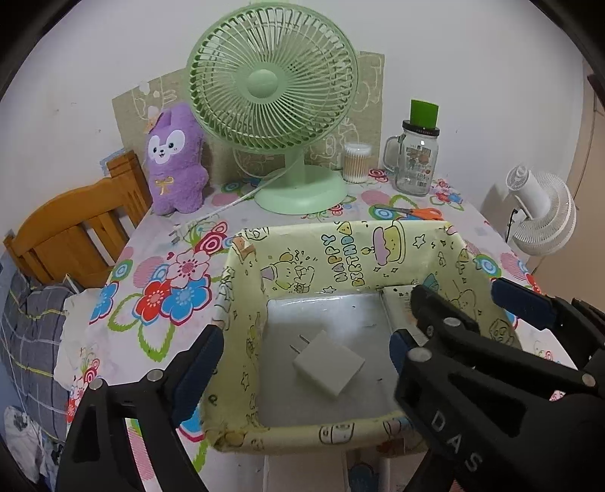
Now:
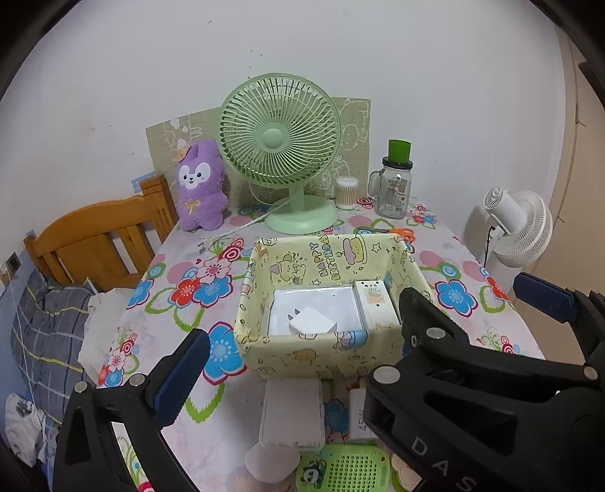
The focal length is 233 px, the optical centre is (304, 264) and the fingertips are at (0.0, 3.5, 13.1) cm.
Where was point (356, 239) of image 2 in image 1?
[393, 228]
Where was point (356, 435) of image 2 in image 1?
out of view
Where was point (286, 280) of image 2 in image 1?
[284, 288]
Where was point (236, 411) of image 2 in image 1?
[227, 478]
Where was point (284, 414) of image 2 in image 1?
out of view
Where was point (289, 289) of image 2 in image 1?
[290, 299]
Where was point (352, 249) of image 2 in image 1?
[385, 244]
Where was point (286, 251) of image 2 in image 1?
[285, 248]
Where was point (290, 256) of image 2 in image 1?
[291, 255]
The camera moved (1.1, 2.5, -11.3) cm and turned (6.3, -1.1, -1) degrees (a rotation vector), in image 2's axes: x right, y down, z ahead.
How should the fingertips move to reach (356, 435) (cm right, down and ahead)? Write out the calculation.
Same point in image 1: out of view, so can't triangulate
Depth ≈ 17.3 cm
Right of the camera ≈ 4.9 cm
Down from the camera ≈ 16.2 cm
From the fingertips = (right, down, depth) - fingertips = (4.9, 16.2, 17.3) - (0.0, 3.5, 13.1) = (4.9, 12.7, 4.2) cm
If I closed now, would that point be between the fingertips? no
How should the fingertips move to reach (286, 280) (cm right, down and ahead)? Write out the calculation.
Same point in image 1: (284, 288)
Lens distortion: small
Corrected for the turn = (284, 288) rotated by (-6.3, 1.1, 1) degrees = (288, 314)
Parallax in y = 314 - 280 = 34 px
Pixels from centre = 314 - 264 = 50 px
Depth = (focal length * move down - pixels from centre * move ahead) / parallax = (233 * 2.5 - 50 * (-11.3)) / 34 = (582.5 - (-565)) / 34 = 1147.5 / 34 = 33.8 cm
Right of the camera = (x - centre x) * depth / focal length = (286 - 304) * 33.8 / 233 = -2.6 cm
Down from the camera = (y - centre y) * depth / focal length = (280 - 264) * 33.8 / 233 = 2.3 cm
From the fingertips = (right, down, depth) - fingertips = (-2.6, 2.3, 33.8) - (0.0, 3.5, 13.1) = (-2.6, -1.2, 20.7) cm
If I closed now, would that point be between the fingertips? no
